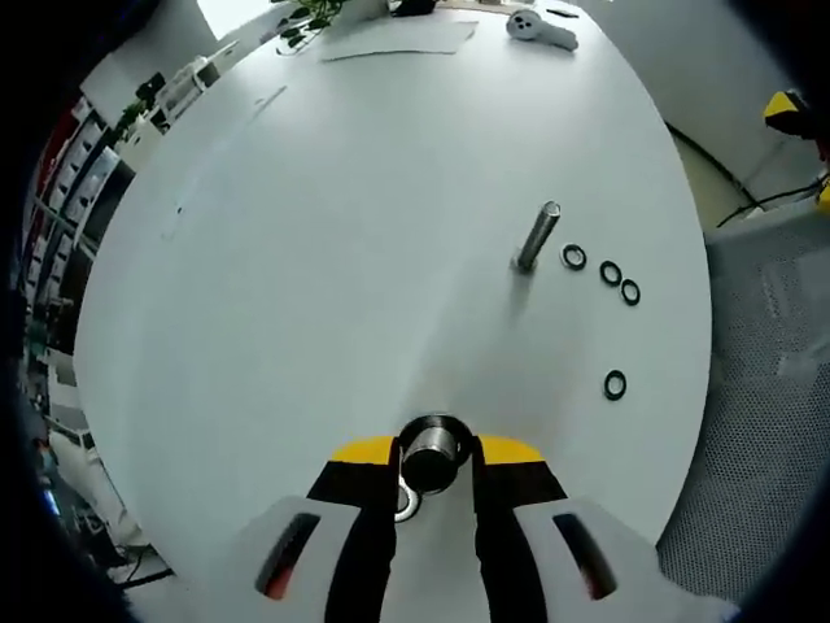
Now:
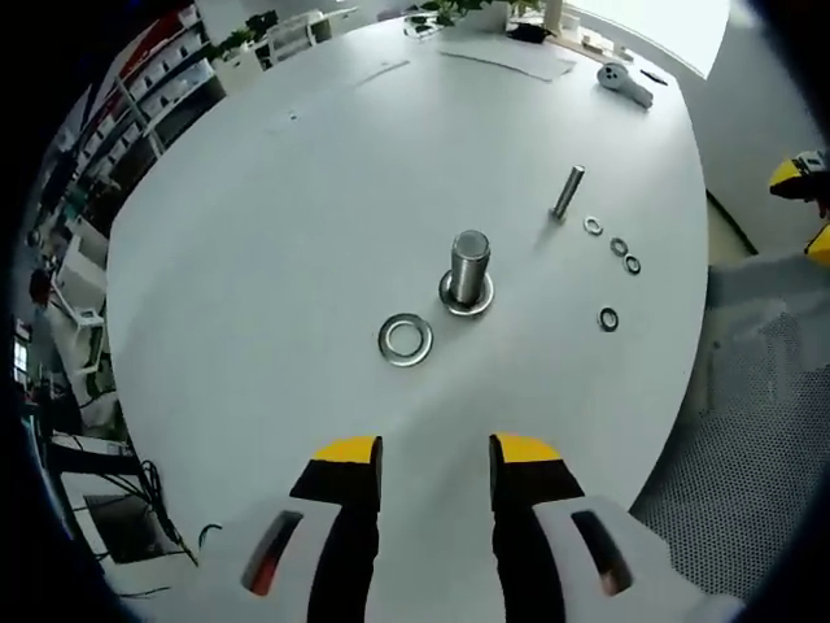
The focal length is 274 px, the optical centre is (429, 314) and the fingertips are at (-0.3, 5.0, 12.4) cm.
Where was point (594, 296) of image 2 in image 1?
[597, 355]
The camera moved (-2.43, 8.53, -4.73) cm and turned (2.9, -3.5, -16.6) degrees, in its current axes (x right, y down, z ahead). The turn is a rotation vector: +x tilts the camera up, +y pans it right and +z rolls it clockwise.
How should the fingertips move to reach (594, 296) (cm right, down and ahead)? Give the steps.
In image 1: (597, 355)
Lens distortion: too large to triangulate
Depth: about 18.7 cm
Right of the camera: about 13.0 cm
Down from the camera: about -1.4 cm
From the fingertips = (right, down, depth) - fingertips = (13.0, -1.4, 18.7) - (-0.3, 5.0, 12.4) = (13.3, -6.4, 6.3) cm
Between the fingers? no
